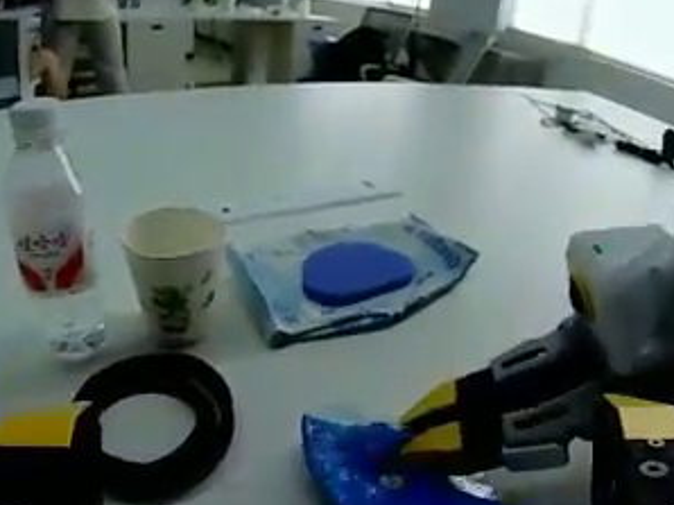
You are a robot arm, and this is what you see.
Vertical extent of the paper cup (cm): 8.0
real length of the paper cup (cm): 9.8
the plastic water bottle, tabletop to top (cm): 16.9
